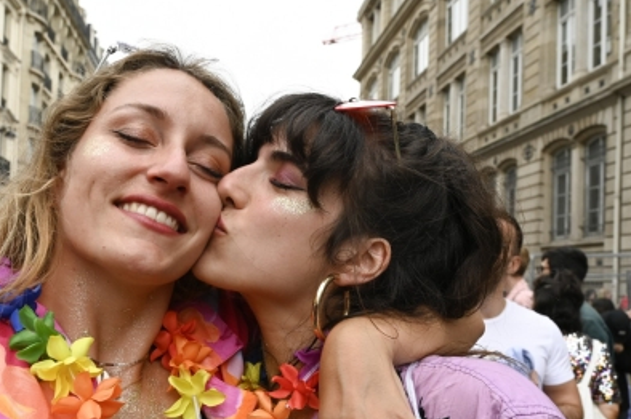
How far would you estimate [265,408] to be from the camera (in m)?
1.82

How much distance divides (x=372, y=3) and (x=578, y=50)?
2531cm

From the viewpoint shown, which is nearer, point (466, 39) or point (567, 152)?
point (567, 152)

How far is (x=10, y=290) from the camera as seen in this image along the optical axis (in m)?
1.71

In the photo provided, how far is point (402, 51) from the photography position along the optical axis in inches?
1347

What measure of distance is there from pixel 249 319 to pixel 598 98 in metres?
17.5

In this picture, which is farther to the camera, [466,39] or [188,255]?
[466,39]

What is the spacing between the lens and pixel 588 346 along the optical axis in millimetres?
4454

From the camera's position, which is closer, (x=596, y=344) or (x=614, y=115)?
(x=596, y=344)

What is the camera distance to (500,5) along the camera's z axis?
23.2 meters

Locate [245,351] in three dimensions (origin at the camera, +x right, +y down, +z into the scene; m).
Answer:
(-0.22, 0.45, 2.12)

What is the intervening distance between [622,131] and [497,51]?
7738 mm

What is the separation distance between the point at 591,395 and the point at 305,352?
3.01 metres

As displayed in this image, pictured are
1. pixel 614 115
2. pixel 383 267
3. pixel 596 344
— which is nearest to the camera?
pixel 383 267

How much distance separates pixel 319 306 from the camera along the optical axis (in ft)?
5.97

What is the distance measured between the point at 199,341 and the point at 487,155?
2268cm

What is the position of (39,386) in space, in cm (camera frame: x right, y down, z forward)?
(-67, 43, 157)

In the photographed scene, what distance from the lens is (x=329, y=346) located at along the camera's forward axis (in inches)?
65.0

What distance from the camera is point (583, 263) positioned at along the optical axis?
5.49 meters

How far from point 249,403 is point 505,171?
2218 cm

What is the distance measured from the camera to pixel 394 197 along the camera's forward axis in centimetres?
182

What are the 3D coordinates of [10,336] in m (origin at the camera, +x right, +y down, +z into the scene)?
(-0.77, 0.32, 1.64)

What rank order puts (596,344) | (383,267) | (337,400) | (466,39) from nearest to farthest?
(337,400) → (383,267) → (596,344) → (466,39)
